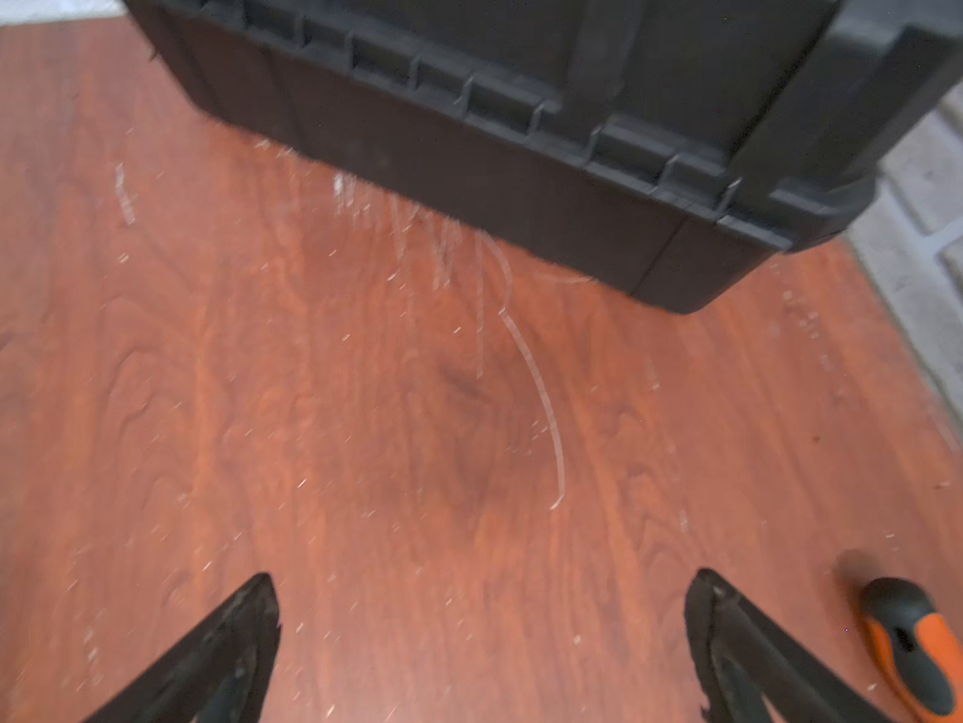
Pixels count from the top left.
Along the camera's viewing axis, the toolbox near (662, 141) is 166 millimetres out.
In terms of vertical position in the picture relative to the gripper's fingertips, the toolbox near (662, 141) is further up.
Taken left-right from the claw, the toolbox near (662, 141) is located 69 millimetres right.
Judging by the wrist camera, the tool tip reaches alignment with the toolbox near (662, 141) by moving up.
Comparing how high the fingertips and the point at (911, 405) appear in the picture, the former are lower.
